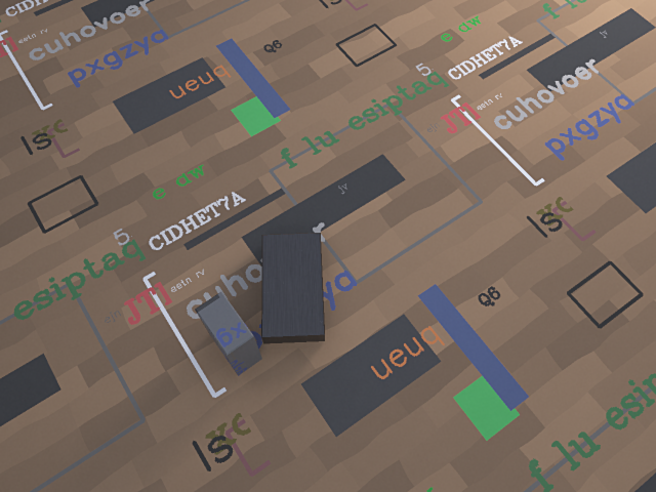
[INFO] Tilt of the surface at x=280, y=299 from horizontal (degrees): 0°
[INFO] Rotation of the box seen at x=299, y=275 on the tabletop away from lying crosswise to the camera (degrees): 87°
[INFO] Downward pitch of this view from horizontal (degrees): 64°
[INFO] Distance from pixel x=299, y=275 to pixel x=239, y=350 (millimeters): 82 mm
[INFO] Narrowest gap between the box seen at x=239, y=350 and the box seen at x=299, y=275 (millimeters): 7 mm
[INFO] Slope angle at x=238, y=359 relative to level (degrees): 90°
